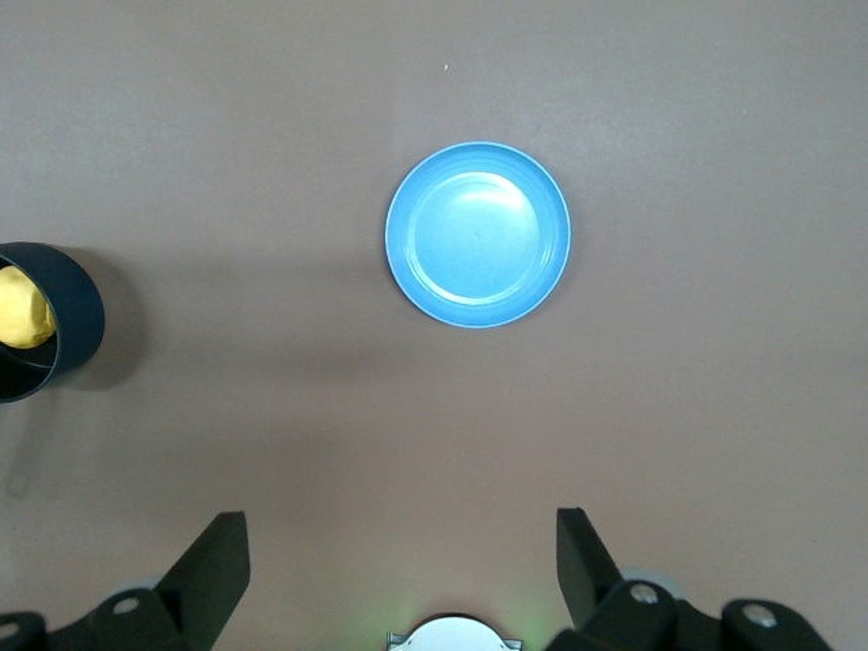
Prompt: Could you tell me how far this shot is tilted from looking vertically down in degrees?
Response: roughly 13°

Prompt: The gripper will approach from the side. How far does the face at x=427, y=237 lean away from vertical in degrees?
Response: roughly 88°

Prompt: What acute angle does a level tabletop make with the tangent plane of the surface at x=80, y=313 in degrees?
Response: roughly 86°

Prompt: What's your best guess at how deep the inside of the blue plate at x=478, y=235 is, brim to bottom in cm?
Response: roughly 1.3 cm

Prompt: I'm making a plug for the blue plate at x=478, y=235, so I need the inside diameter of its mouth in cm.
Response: roughly 18.2 cm

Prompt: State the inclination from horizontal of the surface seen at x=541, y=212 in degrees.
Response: roughly 19°

